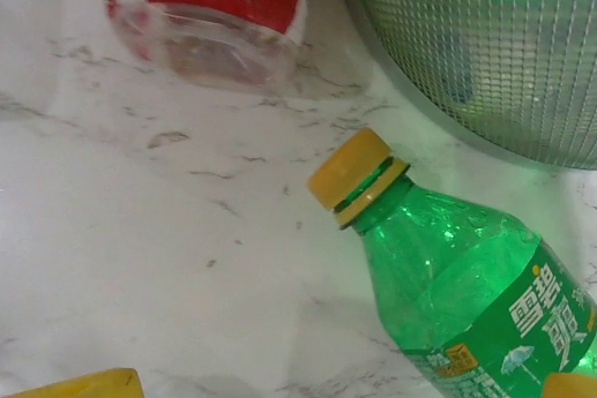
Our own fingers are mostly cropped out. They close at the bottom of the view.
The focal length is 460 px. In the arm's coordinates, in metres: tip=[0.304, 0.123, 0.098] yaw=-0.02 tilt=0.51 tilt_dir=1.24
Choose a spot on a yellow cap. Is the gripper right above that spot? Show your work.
Yellow cap: pixel (351, 169)
Spot straight below the gripper: (307, 323)
Gap right in the picture ~ 0.011 m
Gap up in the picture ~ 0.055 m
Picture right, in the arm's axes = (cos(yaw), sin(yaw)) = (cos(-0.02), sin(-0.02)) = (1.000, -0.020)
Picture up, in the arm's axes = (-sin(yaw), cos(yaw)) = (0.020, 1.000)
Move = gap right * picture right + gap up * picture up = 0.011 * (1.000, -0.020) + 0.055 * (0.020, 1.000) = (0.012, 0.055) m
New position = tip + move = (0.304, 0.123) + (0.012, 0.055) = (0.316, 0.178) m
Distance to move = sqrt(0.012**2 + 0.055**2) = 0.056 m
Lined up (within 0.02 m)? 0.056 >= 0.02, so no
